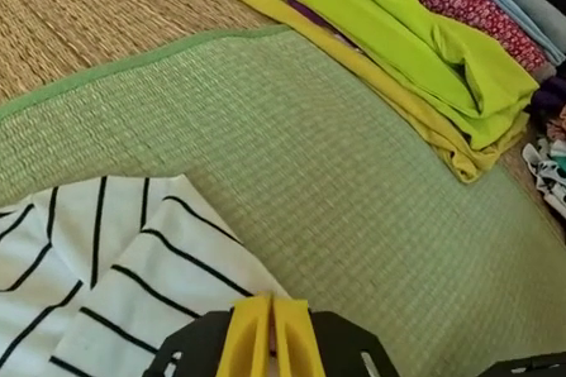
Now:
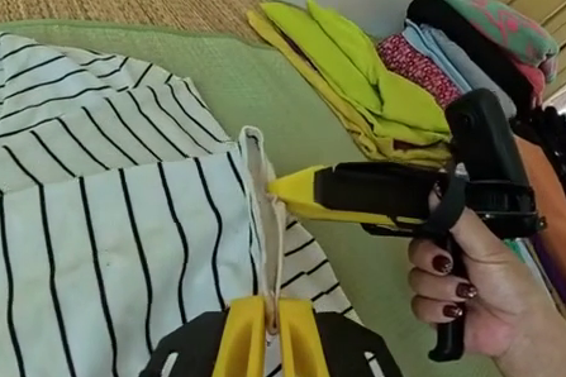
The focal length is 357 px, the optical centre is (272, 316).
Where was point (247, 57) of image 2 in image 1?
[256, 64]
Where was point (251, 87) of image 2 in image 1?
[286, 133]
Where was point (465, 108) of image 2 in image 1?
moved
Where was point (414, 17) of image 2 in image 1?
out of view
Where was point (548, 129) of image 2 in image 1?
out of view
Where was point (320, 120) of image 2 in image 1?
[395, 146]
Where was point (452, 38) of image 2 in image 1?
out of view
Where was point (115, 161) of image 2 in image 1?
out of view
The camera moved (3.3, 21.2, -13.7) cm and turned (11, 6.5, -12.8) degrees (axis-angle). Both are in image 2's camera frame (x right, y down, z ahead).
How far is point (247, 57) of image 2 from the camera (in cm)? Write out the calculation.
Same point in image 1: (256, 64)
Lens distortion: too large to triangulate
Depth: about 44.4 cm
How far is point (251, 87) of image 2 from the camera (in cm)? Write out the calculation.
Same point in image 1: (286, 133)
Lens distortion: too large to triangulate
Depth: about 41.0 cm
